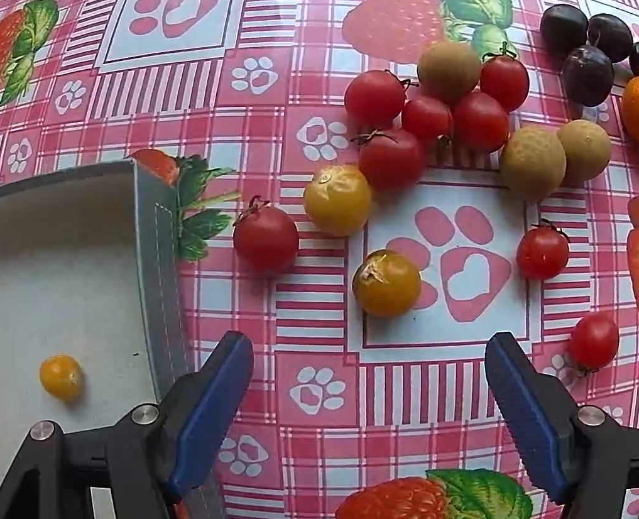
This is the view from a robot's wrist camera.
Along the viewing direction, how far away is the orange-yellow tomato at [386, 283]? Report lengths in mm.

about 121 millimetres

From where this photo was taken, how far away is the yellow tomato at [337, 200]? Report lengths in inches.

about 4.9 inches

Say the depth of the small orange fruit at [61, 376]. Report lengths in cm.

about 12.4 centimetres

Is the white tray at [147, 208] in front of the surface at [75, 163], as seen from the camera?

yes

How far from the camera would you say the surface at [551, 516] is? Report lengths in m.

about 0.128 metres

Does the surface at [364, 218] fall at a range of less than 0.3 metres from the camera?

yes

